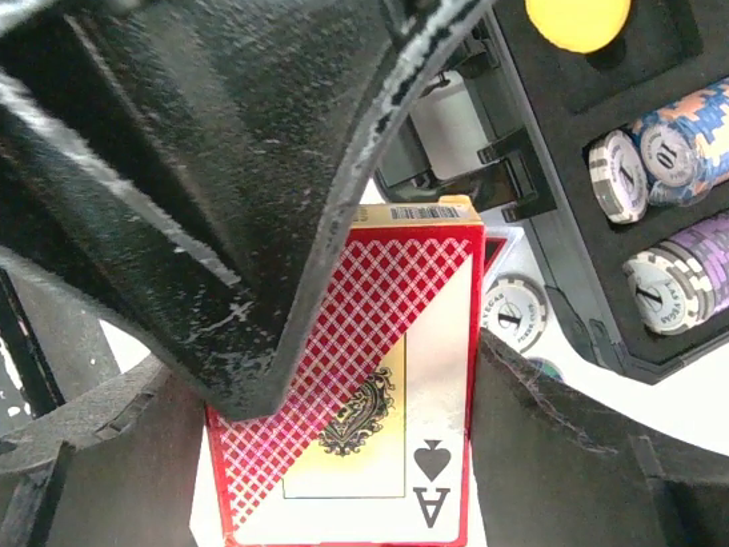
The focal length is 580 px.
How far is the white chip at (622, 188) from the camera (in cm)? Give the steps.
Physical size ≈ 3.7 cm
Opposite edges: (605, 138), (633, 221)
Apparent size = √((633 − 605)² + (221 − 138)²) = 88 px
Depth = focal length × physical size / apparent size = 580 × 3.7 / 88 = 24.4 cm
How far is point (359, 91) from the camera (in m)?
0.065
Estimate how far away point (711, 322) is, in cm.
25.0
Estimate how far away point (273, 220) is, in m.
0.078
